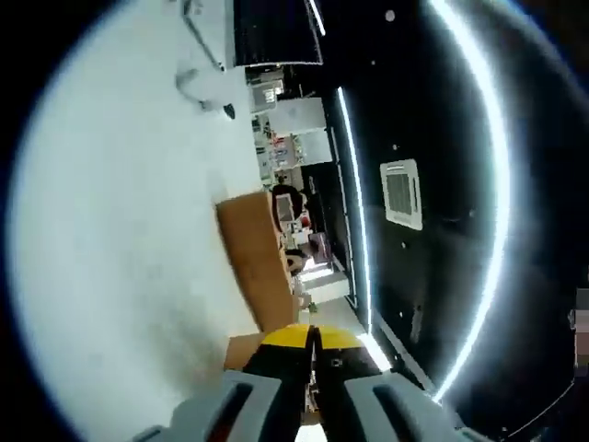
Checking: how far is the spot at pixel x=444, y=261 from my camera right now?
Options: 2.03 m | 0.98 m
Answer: 2.03 m
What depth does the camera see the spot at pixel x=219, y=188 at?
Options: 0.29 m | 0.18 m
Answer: 0.29 m
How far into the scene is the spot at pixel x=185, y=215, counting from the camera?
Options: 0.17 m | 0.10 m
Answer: 0.17 m
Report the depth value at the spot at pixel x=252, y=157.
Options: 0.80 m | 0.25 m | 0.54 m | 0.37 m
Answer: 0.80 m
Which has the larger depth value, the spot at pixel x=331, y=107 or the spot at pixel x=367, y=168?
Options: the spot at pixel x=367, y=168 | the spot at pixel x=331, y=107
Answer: the spot at pixel x=331, y=107
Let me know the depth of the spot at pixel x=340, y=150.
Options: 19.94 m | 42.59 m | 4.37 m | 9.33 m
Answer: 4.37 m
